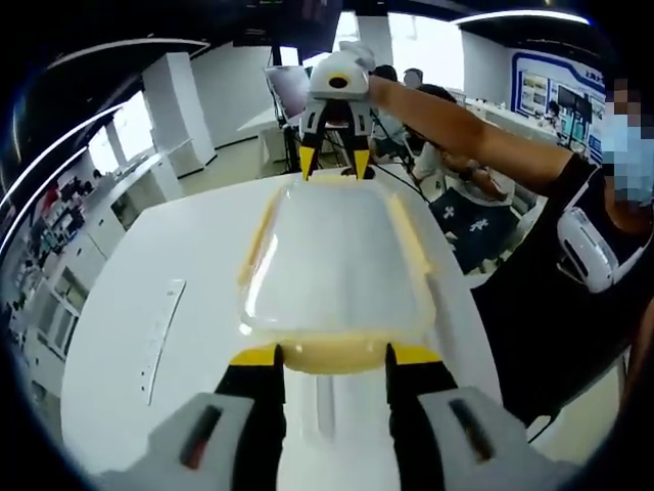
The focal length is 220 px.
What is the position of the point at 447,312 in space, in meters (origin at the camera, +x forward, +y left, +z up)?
(0.292, -0.180, -0.107)

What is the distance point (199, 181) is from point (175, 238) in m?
2.999

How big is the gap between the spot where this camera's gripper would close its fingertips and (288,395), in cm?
19.5

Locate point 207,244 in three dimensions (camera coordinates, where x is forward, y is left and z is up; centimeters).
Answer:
(48.4, 31.6, -0.2)

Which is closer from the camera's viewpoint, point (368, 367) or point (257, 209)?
point (368, 367)

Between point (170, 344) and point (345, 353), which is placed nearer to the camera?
point (345, 353)

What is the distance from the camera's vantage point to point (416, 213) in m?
0.474

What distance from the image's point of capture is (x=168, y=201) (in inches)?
84.36

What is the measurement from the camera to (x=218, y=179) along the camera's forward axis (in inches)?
106.87

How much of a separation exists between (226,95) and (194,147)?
1.368 metres

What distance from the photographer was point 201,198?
0.687m

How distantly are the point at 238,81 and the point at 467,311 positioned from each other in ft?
15.918

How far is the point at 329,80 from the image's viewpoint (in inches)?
8.31

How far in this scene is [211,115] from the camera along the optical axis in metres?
3.441

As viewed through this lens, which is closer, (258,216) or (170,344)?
(170,344)

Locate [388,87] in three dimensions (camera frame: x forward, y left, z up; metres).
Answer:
(0.278, -0.093, 0.258)

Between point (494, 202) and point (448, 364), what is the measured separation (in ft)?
2.852

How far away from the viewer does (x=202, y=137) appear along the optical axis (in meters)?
3.177

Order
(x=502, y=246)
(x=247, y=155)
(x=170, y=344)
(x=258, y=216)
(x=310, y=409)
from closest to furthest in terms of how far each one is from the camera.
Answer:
(x=310, y=409), (x=170, y=344), (x=258, y=216), (x=502, y=246), (x=247, y=155)

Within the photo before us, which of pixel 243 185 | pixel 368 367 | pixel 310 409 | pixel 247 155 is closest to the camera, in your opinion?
pixel 368 367

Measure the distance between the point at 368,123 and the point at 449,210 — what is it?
0.811 meters

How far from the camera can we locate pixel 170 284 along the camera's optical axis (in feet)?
1.301

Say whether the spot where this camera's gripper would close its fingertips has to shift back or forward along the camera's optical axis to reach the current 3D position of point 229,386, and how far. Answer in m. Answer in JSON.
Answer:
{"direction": "back", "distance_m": 0.061}

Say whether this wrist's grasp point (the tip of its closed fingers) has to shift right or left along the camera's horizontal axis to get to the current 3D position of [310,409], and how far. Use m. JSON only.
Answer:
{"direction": "left", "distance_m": 0.026}

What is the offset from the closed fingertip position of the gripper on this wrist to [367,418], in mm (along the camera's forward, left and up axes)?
(76, -46, -166)

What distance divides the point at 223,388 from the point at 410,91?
415 millimetres

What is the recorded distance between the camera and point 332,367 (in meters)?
0.105
